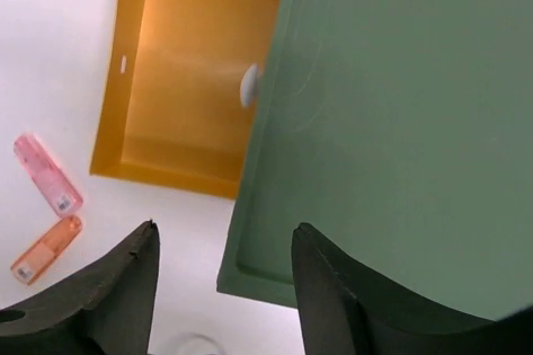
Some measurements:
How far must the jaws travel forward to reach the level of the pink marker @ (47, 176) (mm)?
Roughly 184 millimeters ahead of the tips.

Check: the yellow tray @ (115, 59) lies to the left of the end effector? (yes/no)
Yes.

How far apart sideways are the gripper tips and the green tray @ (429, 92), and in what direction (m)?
It's 0.084 meters right.

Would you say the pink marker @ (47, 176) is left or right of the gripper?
My answer: left.

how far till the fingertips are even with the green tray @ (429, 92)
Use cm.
That'd be 5.9 centimeters.

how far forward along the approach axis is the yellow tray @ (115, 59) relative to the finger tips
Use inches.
Looks like 8.2 inches.

